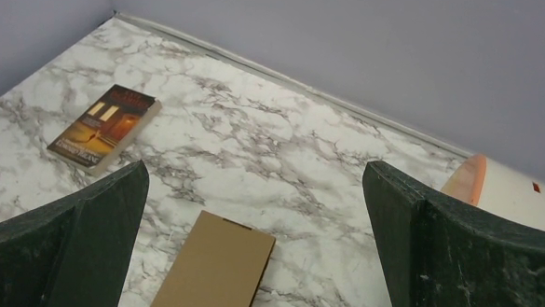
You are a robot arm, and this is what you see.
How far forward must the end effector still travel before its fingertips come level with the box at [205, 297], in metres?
Around 0.060m to go.
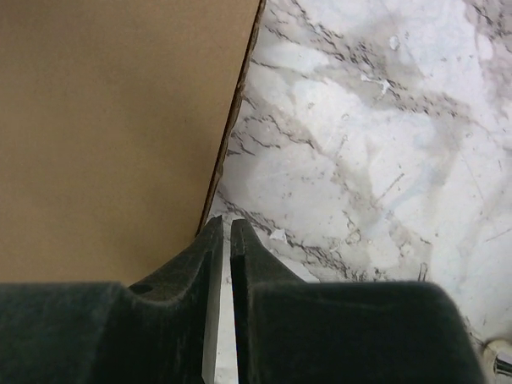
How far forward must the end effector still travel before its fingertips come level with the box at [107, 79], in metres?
Around 0.018m to go.
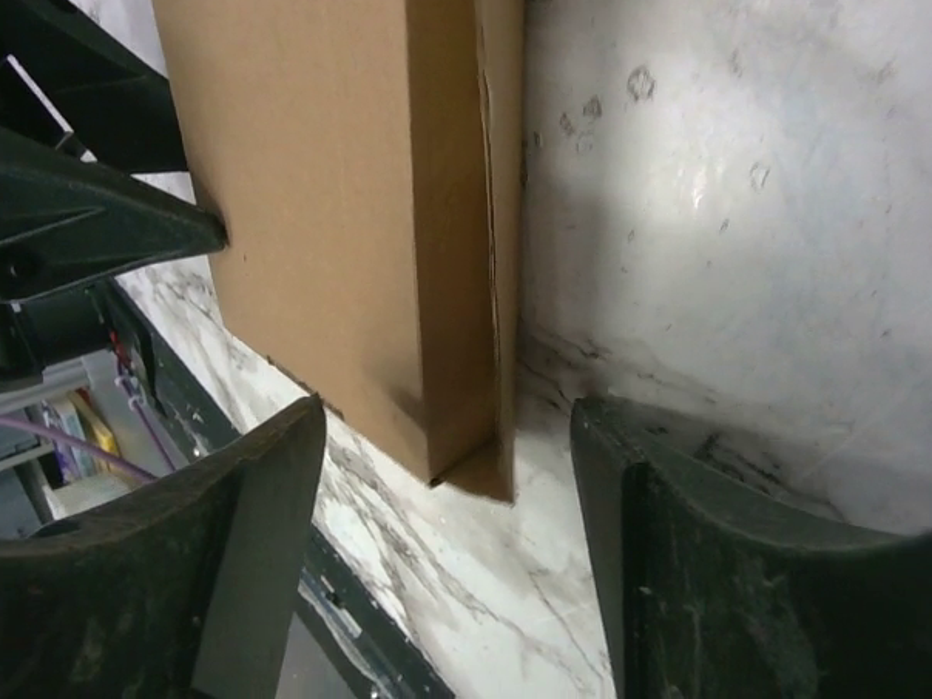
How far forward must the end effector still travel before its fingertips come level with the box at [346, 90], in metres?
Around 0.040m to go.
